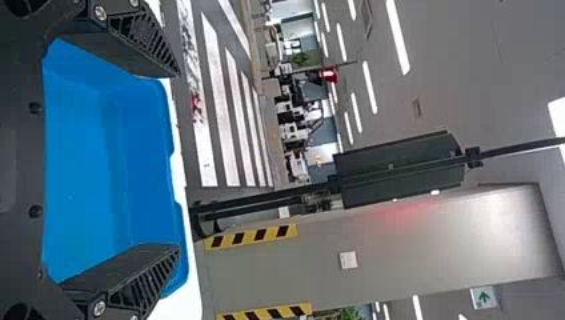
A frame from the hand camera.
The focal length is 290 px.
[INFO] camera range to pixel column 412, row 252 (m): 2.26
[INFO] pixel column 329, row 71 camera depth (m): 7.09
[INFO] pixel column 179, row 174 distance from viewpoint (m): 0.64
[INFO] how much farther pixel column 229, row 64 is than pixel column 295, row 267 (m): 2.25
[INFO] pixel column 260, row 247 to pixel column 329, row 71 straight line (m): 5.64
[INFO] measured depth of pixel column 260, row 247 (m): 2.41
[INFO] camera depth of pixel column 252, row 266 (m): 2.40
